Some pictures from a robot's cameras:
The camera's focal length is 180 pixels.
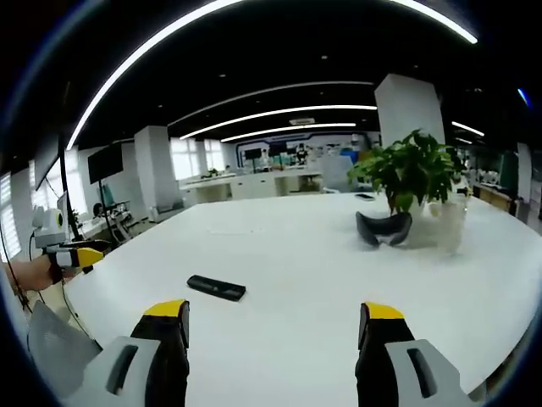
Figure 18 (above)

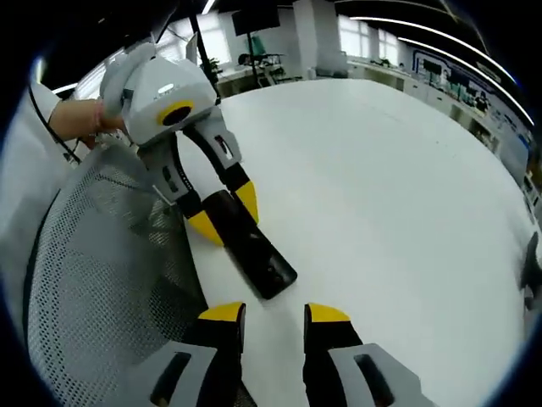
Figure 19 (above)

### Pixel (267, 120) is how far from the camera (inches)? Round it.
15 inches.

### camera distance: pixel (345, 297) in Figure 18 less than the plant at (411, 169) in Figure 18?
Yes.

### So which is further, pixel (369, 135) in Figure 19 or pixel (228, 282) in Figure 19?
Pixel (369, 135) in Figure 19.

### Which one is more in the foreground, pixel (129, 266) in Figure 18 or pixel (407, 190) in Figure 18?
Pixel (407, 190) in Figure 18.

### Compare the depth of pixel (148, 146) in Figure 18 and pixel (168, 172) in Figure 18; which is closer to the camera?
Pixel (148, 146) in Figure 18.

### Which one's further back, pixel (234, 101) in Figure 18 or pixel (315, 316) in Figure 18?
Pixel (234, 101) in Figure 18.

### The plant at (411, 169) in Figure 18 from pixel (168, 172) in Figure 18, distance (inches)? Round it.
135 inches.

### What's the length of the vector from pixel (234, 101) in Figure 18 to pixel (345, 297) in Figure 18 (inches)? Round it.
134 inches.

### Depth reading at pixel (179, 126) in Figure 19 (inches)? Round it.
5 inches.

